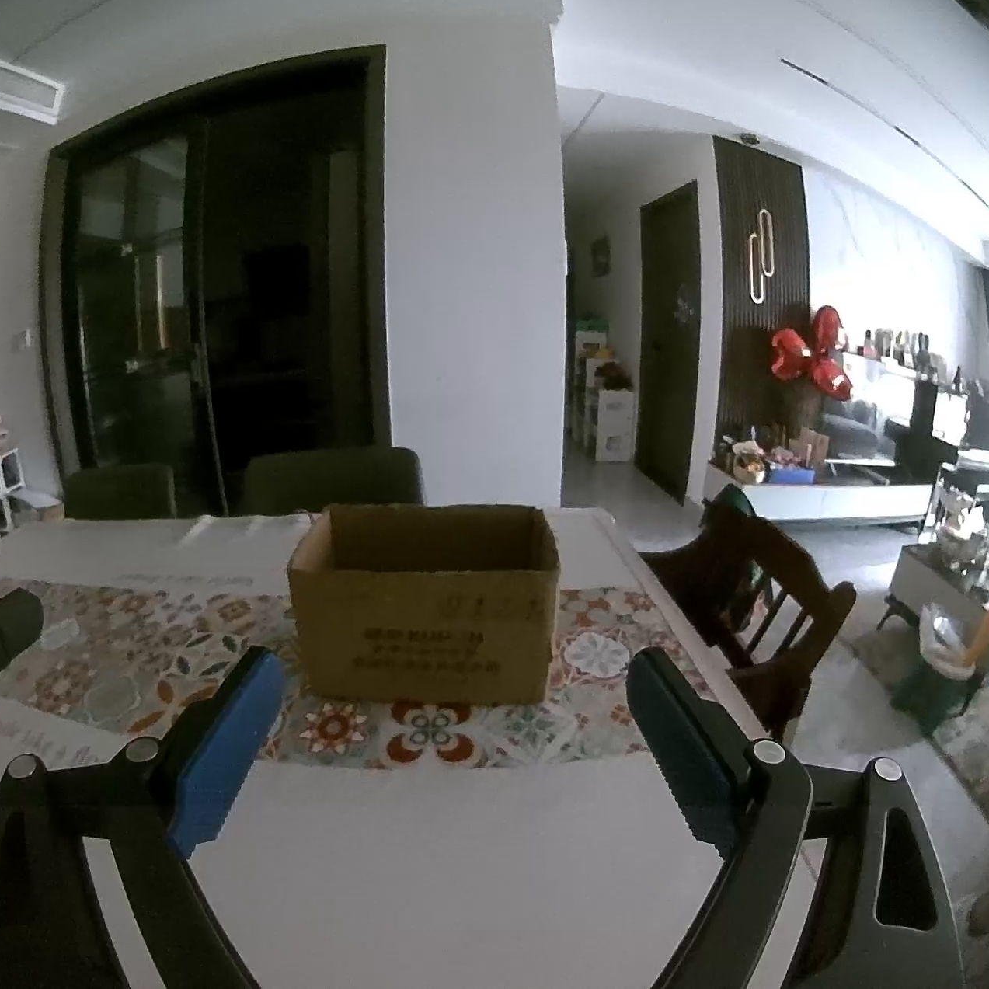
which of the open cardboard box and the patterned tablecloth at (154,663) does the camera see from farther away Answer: the patterned tablecloth
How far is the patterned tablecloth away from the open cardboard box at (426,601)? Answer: 365 mm
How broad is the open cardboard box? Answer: 228 mm
